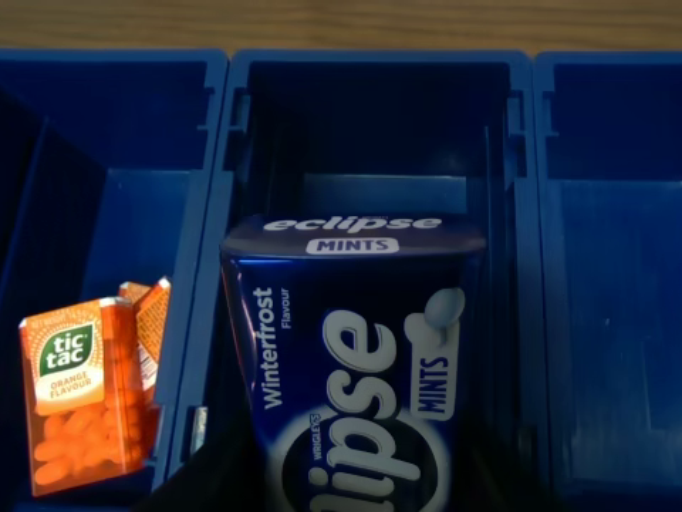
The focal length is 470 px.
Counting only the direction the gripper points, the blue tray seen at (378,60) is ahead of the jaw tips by 3.7 in.
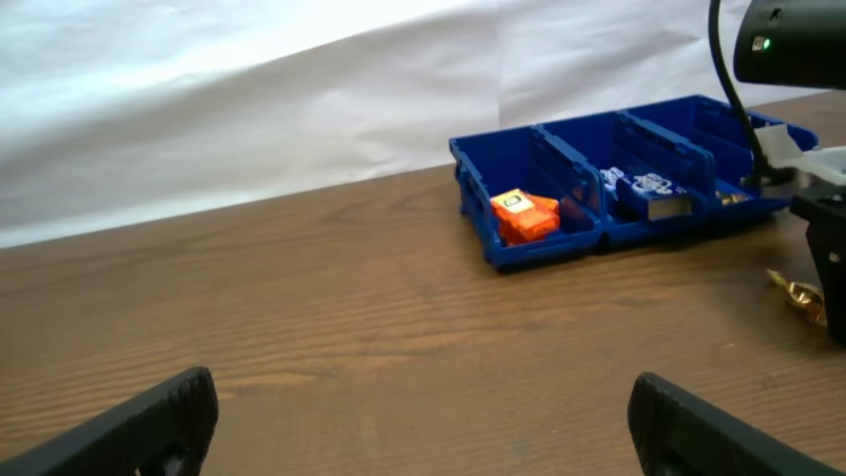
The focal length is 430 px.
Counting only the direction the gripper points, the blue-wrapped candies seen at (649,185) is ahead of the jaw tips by 12.3 in.
